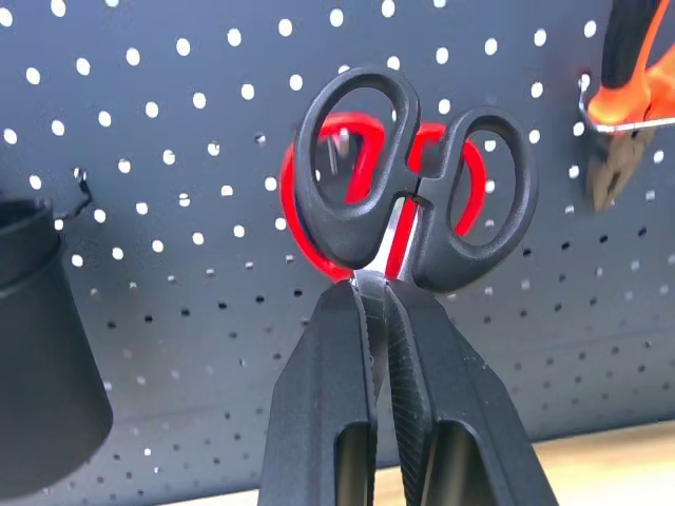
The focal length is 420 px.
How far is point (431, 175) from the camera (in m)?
0.11
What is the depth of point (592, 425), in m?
0.32
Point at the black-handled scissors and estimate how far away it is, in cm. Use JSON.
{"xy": [348, 231], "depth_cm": 10.3}
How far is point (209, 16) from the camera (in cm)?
17.6
